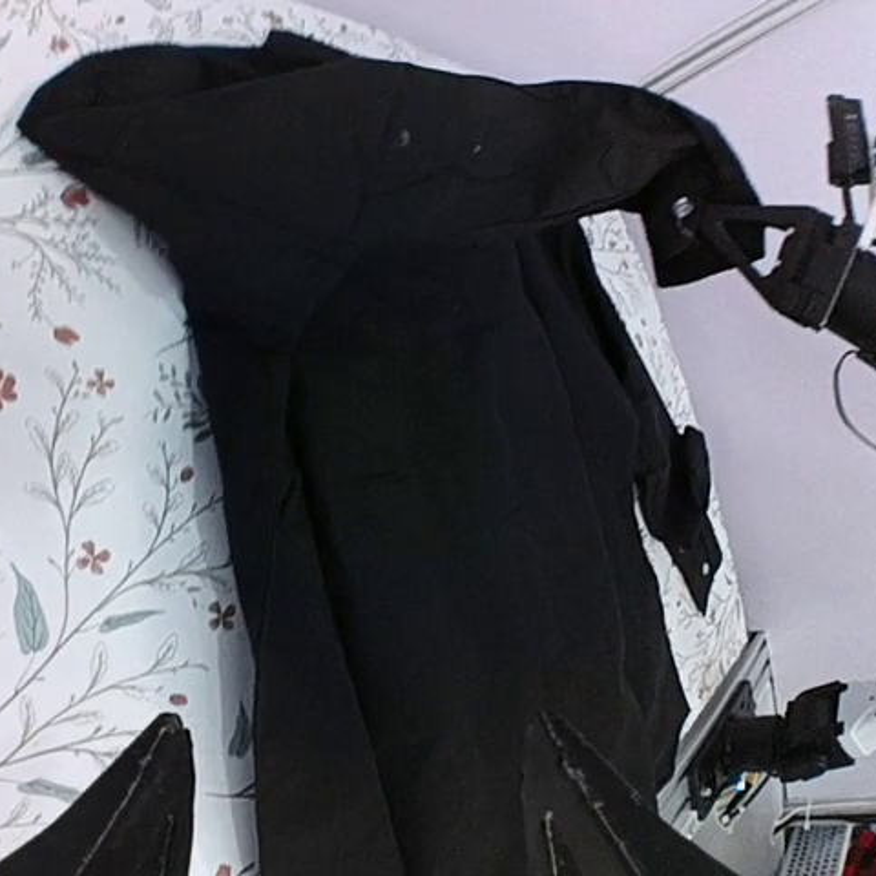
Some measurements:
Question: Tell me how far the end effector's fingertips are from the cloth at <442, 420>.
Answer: 286 mm in a straight line.

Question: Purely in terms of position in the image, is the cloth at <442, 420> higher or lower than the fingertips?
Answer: In the image, the cloth at <442, 420> appears higher than the fingertips.

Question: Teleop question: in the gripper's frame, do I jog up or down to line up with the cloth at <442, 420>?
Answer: It's down.

